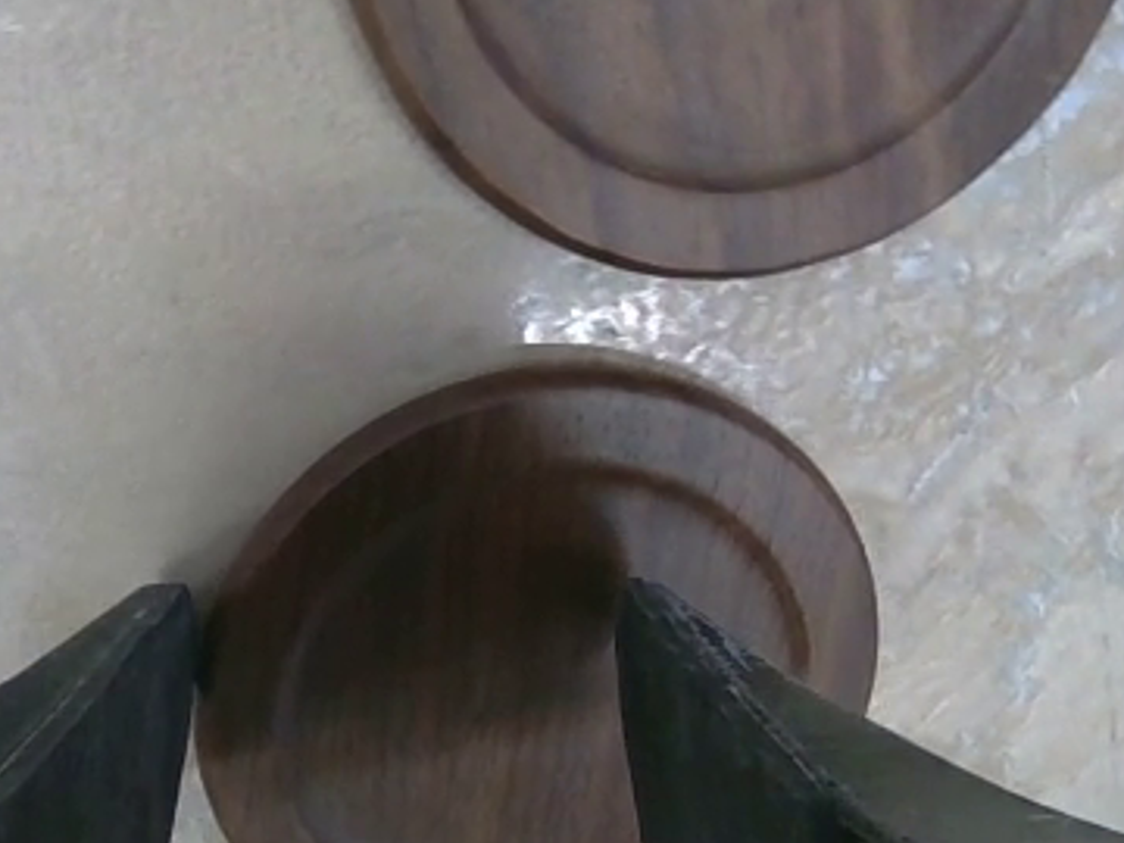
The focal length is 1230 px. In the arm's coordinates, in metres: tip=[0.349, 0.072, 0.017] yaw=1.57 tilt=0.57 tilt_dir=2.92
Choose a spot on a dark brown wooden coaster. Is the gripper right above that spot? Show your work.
Dark brown wooden coaster: at (407, 722)
Going straight down, the gripper lands at: (401, 603)
Gap right in the picture ≈ 0.000 m
Gap up in the picture ≈ -0.017 m
Picture right, in the arm's axes = (cos(yaw), sin(yaw)) = (cos(1.57), sin(1.57)) = (0.001, 1.000)
Picture up, in the arm's axes = (-sin(yaw), cos(yaw)) = (-1.000, 0.001)
Move = gap right × picture right + gap up × picture up = 0.000 × (0.001, 1.000) + (-0.017) × (-1.000, 0.001) = (0.017, 0.000) m
Goal = tip + move = (0.349, 0.072) + (0.017, 0.000) = (0.366, 0.072) m
Length of the move = √(0.017² + 0.000²) = 0.017 m
Lined up (within 0.02 m)? 0.017 < 0.02, so yes
